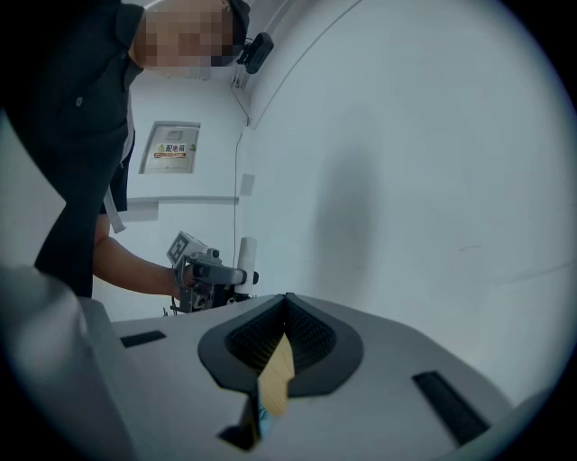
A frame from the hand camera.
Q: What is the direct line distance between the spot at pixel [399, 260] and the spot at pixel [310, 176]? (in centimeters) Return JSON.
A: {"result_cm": 44.3}
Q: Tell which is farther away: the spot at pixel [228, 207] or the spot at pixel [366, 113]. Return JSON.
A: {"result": "spot at pixel [228, 207]"}
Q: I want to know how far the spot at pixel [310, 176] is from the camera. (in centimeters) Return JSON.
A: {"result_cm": 54.6}
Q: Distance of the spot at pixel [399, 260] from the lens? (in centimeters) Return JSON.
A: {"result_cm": 29.1}
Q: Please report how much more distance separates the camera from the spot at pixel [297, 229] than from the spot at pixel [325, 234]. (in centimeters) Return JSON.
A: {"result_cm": 12.4}
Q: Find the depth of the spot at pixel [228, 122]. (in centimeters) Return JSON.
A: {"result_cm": 110.7}
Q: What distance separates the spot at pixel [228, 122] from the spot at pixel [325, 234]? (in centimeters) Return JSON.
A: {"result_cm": 146.5}
